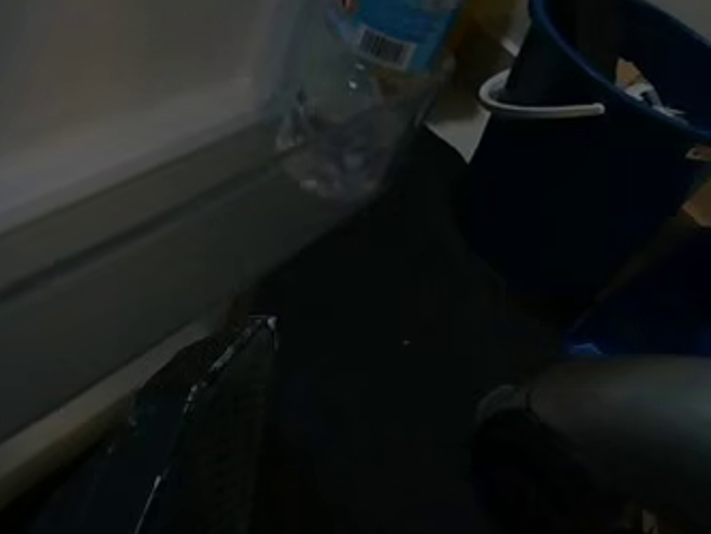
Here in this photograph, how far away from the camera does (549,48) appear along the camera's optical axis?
83.6 centimetres

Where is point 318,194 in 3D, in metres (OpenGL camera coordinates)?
(-0.019, 0.040, -0.487)

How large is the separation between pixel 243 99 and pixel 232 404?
407mm

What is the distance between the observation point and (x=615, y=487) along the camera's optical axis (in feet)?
1.36

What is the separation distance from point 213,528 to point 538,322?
2.871 ft

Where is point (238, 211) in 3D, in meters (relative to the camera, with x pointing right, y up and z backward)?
(-0.058, 0.029, -0.457)

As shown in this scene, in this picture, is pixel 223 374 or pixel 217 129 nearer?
pixel 223 374

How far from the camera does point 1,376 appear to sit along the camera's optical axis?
363 mm

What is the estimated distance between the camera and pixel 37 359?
0.38 meters

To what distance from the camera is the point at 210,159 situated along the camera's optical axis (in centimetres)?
44.8

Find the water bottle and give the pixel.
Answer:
(375, 13)

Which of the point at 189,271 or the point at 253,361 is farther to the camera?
the point at 189,271

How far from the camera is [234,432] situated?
95 mm

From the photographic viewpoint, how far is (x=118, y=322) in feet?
1.33

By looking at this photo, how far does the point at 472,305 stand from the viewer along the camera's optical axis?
3.054ft

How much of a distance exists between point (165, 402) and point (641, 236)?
88.4 cm

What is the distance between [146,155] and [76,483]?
1.180ft
